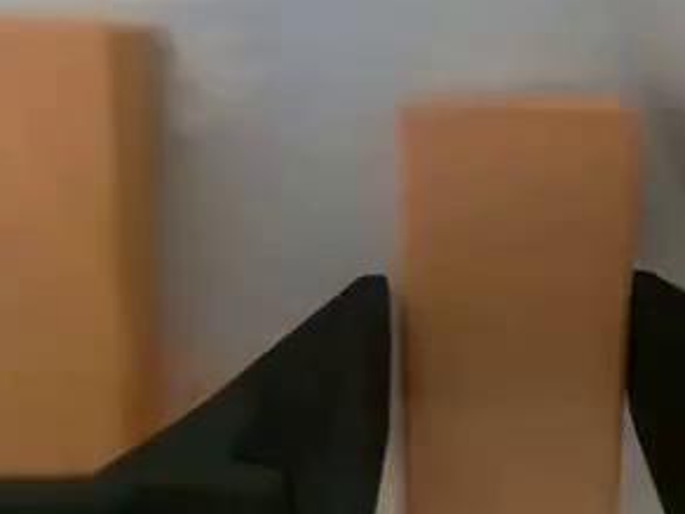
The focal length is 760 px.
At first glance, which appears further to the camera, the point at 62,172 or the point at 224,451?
the point at 62,172

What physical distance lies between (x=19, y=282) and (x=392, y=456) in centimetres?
6.0

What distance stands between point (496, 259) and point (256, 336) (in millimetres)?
50

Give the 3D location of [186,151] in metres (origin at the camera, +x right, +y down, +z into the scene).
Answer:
(-0.024, -0.017, 0.123)

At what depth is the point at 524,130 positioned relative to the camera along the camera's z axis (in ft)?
0.313

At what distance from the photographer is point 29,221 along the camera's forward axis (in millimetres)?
108

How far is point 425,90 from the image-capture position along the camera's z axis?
0.378 feet

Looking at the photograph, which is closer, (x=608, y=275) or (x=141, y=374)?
(x=608, y=275)

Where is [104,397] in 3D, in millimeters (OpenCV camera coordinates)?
(-33, 20, 115)

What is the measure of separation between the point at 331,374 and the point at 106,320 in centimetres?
4.6

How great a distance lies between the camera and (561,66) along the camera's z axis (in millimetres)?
111

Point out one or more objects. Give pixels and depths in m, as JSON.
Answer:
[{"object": "orange block", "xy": [514, 310], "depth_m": 0.101}]

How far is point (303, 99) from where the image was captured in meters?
0.119

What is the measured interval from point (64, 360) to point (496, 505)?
0.064 metres

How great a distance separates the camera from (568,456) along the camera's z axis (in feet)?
0.344

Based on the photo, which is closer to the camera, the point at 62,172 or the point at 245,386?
the point at 245,386

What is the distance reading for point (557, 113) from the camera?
0.094m

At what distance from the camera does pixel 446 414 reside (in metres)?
0.106
